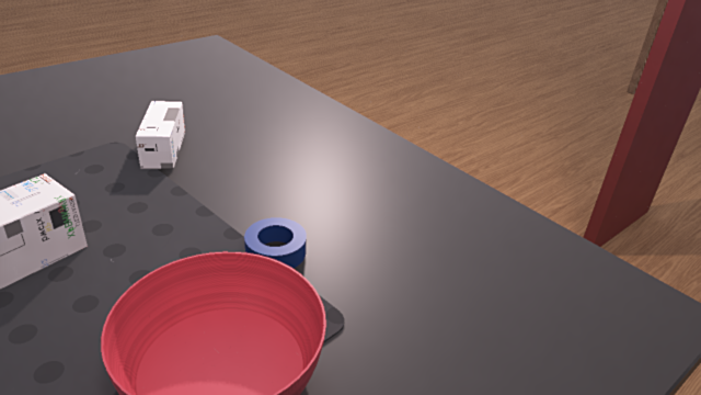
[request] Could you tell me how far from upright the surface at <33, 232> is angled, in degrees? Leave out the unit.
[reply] 0
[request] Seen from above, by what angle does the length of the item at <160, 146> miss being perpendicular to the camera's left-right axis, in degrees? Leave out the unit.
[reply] 8
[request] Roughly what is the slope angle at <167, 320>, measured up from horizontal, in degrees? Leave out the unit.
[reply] 64
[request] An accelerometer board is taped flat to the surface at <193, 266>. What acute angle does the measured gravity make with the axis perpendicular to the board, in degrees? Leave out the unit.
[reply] 84
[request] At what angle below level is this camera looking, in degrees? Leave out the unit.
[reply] 34
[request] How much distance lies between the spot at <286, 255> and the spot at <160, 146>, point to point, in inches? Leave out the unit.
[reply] 8.5
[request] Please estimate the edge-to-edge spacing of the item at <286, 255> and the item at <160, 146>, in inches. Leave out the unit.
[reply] 6.1
